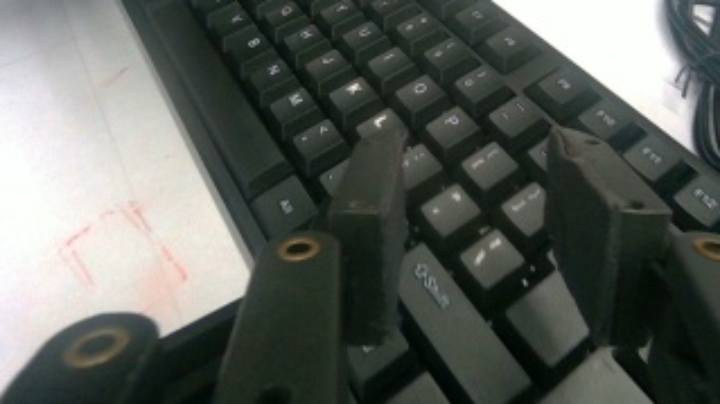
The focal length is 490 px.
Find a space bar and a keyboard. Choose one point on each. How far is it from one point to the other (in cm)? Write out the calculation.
Space bar: pixel (258, 168), depth: about 15.9 cm
Keyboard: pixel (321, 39), depth: about 19.2 cm
Difference in the image plane: about 5.0 cm
Depth difference = 19.2 - 15.9 = 3.3 cm
Total distance = sqrt(difference in the image plane^2 + depth difference^2) = sqrt(5.0^2 + 3.3^2) = 6.0 cm
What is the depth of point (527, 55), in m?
0.18
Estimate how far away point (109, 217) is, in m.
0.17
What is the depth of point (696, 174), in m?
0.15
